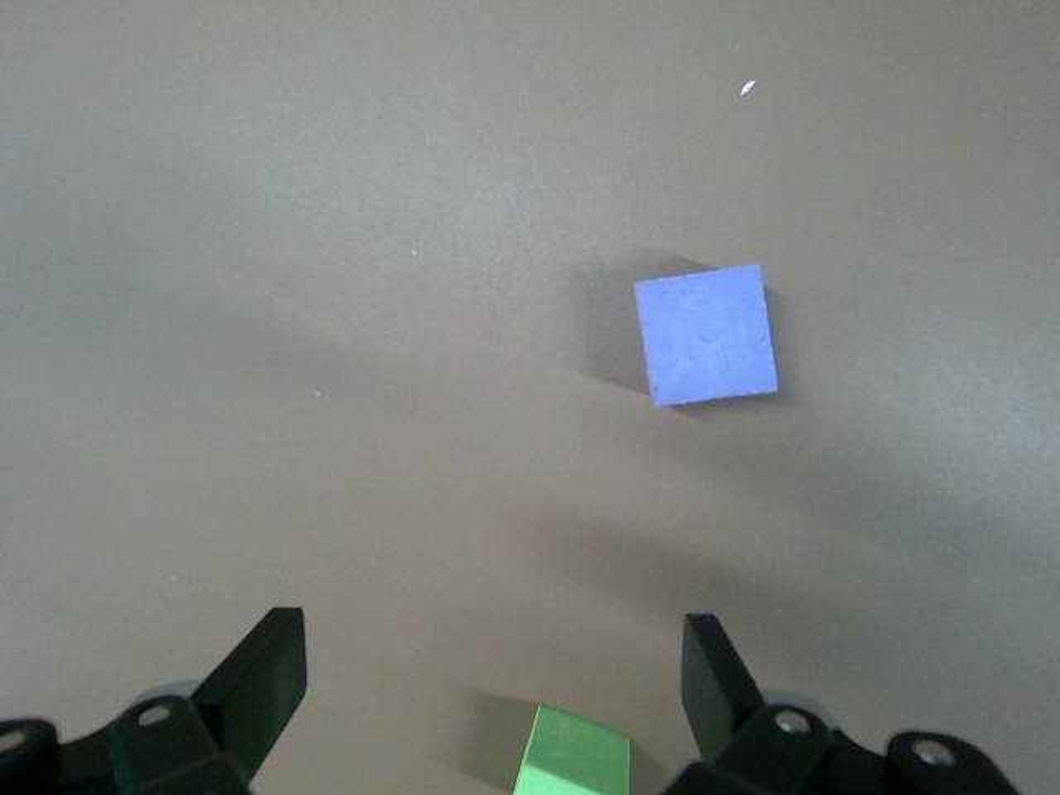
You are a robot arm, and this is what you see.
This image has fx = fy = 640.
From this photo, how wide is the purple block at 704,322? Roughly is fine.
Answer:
Roughly 58 millimetres.
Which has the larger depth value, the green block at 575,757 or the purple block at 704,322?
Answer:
Probably the green block.
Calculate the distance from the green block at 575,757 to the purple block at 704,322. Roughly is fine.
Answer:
Around 259 millimetres.
